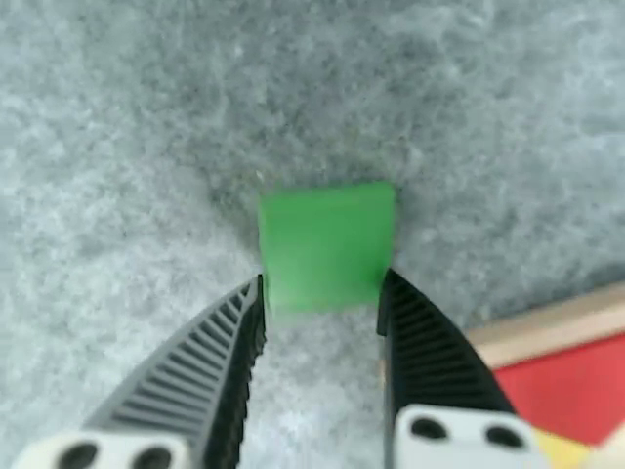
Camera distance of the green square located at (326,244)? Roughly 117 mm.
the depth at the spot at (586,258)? Roughly 127 mm.
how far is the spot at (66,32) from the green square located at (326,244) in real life Roughly 82 mm.
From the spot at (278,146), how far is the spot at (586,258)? Roughly 93 mm.
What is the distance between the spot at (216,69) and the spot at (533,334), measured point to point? Roughly 114 mm.
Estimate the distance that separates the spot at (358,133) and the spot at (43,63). Roughly 80 mm.
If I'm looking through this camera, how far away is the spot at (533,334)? Roughly 129 mm.
